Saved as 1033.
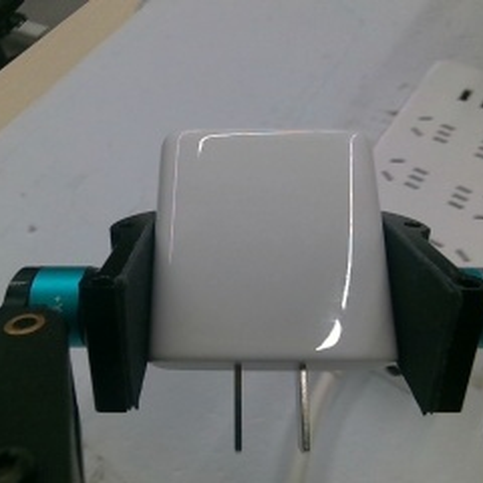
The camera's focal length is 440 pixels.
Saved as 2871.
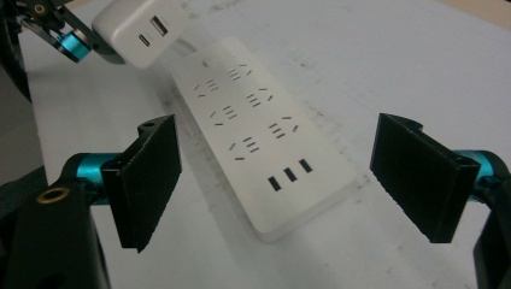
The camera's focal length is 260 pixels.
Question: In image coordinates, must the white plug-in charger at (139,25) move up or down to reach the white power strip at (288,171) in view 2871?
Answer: down

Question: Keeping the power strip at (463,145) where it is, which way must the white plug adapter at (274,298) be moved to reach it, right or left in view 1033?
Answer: right

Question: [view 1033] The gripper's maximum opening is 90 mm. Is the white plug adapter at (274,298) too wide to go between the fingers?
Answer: nope

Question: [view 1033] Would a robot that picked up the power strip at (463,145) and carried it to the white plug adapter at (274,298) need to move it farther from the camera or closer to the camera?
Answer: closer

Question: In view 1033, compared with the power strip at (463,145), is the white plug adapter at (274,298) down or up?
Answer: down

